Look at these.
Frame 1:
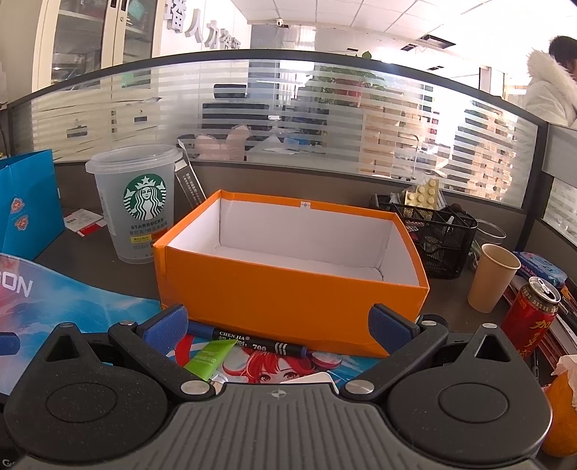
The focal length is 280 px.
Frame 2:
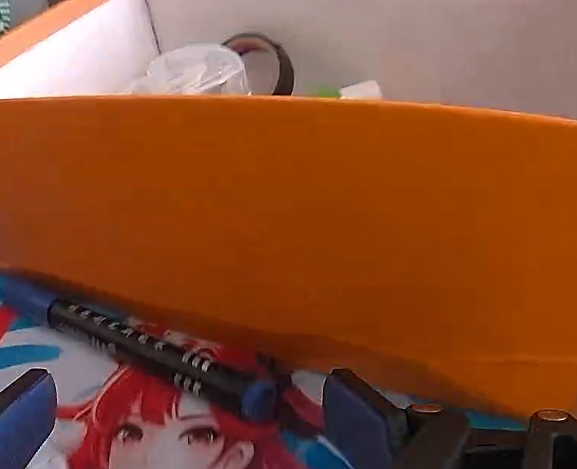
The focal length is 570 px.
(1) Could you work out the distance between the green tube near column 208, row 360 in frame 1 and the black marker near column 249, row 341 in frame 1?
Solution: 0.055 meters
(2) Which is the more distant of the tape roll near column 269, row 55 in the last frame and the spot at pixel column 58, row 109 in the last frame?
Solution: The tape roll near column 269, row 55 in the last frame
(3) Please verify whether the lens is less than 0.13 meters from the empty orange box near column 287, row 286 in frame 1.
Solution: Nope
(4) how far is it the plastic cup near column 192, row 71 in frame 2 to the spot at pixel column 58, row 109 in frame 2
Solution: 0.071 meters
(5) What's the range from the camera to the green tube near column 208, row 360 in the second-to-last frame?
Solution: 0.251 meters
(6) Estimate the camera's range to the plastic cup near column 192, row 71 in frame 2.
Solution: 0.225 meters
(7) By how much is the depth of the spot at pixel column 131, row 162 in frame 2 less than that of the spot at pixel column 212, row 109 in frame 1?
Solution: 0.322 meters
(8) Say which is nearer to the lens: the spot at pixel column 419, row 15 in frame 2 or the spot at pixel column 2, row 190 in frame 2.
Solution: The spot at pixel column 2, row 190 in frame 2
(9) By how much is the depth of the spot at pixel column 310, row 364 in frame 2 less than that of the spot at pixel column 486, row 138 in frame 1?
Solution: 0.253 meters
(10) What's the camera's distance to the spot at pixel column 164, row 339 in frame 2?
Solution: 0.214 meters
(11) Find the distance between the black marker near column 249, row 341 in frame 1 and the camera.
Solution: 0.292 meters
